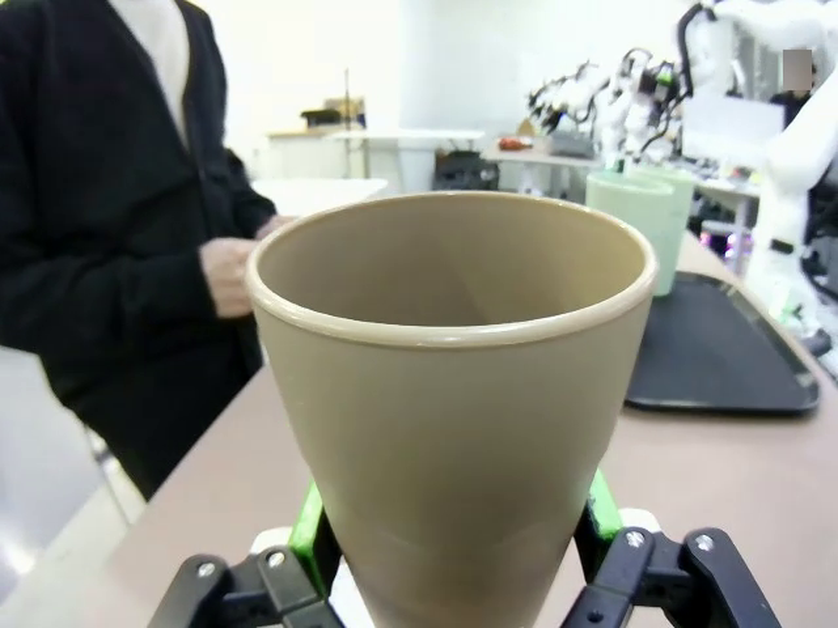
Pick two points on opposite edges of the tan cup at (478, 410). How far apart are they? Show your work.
Real size ≈ 5.8 cm
Opposite edges: (287, 410), (618, 410)
Size in pixels = 618 - 287 = 331 px
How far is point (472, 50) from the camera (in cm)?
433.8
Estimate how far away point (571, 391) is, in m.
0.067
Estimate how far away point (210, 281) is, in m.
0.460
